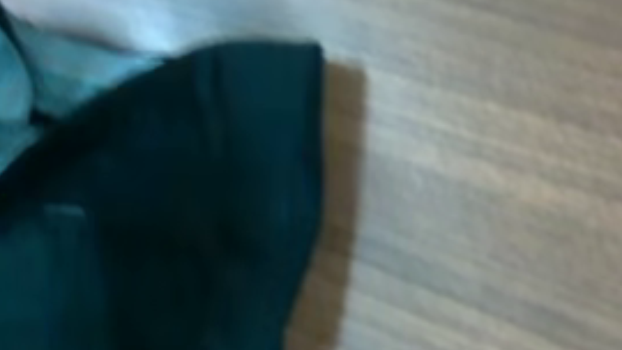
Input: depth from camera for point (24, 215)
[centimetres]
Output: 40.6
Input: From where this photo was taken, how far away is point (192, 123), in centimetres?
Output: 36.5
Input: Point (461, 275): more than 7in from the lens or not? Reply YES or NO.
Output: YES.
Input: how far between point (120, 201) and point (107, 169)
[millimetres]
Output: 17
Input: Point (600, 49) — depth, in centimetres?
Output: 32.6
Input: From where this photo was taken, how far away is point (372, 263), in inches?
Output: 13.7
